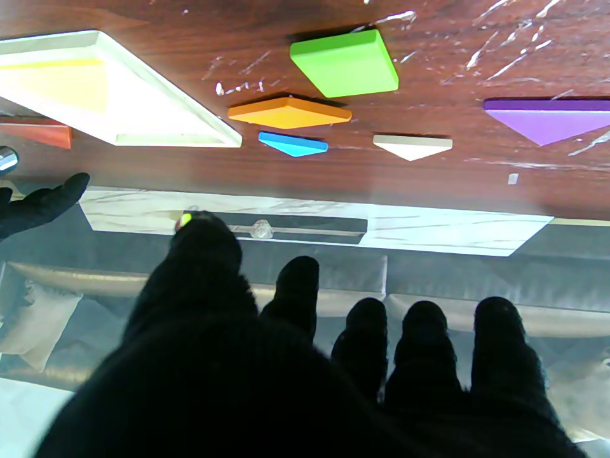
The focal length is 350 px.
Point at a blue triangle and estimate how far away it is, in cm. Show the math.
Position in the image: (297, 147)
Opposite edges: (260, 141), (324, 151)
Span in the image = √((324 - 260)² + (151 - 141)²) = 65 px
Real span ≈ 6.1 cm
Distance from the camera = focal length · real span / span in the image = 350 · 6.1 / 65 = 32.8 cm
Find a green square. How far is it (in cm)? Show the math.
Position in the image: (345, 62)
Opposite edges: (304, 72), (390, 58)
Span in the image = √((390 - 304)² + (72 - 58)²) = 87 px
Real span ≈ 4.9 cm
Distance from the camera = focal length · real span / span in the image = 350 · 4.9 / 87 = 19.7 cm
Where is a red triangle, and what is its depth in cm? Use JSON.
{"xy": [6, 123], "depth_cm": 33.9}
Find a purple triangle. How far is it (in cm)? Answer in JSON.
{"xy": [548, 119], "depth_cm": 23.5}
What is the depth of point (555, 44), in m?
0.170
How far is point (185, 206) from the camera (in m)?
0.675
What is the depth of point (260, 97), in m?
0.253
